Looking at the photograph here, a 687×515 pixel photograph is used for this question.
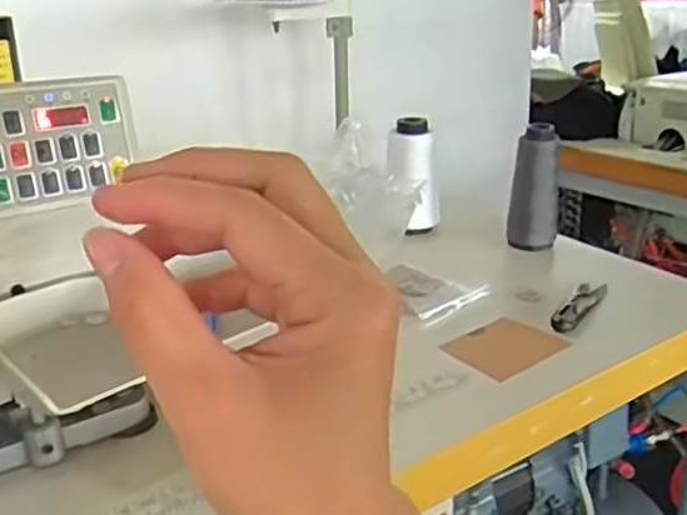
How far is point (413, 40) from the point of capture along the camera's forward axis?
3.401 ft

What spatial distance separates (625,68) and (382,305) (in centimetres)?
145.4

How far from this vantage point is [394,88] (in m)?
1.067

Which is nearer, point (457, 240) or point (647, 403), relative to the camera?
point (457, 240)

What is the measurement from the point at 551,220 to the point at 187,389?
1.845 ft

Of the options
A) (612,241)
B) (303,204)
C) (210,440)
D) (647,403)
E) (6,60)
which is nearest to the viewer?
(210,440)

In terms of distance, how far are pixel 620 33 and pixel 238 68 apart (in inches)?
33.40

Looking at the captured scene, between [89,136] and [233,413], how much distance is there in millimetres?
287

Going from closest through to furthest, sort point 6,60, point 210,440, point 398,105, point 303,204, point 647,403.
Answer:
point 210,440 → point 303,204 → point 6,60 → point 398,105 → point 647,403

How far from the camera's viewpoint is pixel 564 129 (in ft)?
4.358

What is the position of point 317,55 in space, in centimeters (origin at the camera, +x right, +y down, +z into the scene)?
(-3.5, -26.7, 102.2)

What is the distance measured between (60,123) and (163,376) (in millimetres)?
275

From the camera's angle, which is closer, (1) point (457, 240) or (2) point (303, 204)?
(2) point (303, 204)

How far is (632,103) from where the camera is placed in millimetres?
1245

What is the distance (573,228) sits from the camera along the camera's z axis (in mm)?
1416

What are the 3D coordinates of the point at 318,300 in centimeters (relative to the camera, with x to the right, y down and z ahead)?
(-0.7, 1.1, 20.2)

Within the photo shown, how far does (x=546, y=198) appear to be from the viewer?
27.81 inches

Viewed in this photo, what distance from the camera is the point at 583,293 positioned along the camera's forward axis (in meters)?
0.617

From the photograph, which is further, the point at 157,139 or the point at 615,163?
the point at 615,163

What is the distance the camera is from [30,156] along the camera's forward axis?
425mm

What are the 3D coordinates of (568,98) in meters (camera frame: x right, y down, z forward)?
(0.377, -0.267, 1.288)

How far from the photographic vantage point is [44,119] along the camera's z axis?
0.427 meters

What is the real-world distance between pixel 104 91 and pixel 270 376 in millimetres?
295
